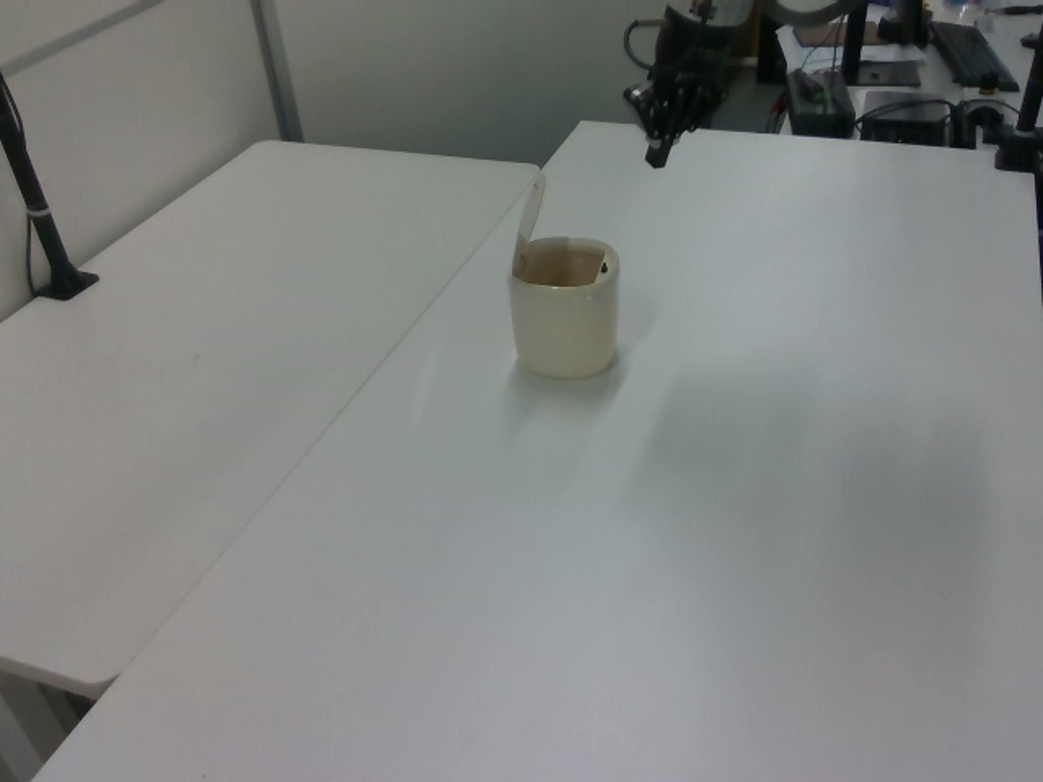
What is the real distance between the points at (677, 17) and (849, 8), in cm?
20.8
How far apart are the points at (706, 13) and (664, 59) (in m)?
0.069
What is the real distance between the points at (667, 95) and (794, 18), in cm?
20.2
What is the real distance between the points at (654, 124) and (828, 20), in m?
0.243
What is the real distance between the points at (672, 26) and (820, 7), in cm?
19.3
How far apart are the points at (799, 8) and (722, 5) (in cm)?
12.5
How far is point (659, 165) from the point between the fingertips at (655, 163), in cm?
1.2
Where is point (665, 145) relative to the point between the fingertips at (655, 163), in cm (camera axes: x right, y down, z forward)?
0.7, -1.3, -2.9
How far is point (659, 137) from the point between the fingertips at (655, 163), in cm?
4.2
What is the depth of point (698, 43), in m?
0.982
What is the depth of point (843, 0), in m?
0.830
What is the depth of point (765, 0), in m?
0.859
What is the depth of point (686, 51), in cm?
99.0
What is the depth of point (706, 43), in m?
0.982
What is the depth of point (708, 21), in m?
0.960
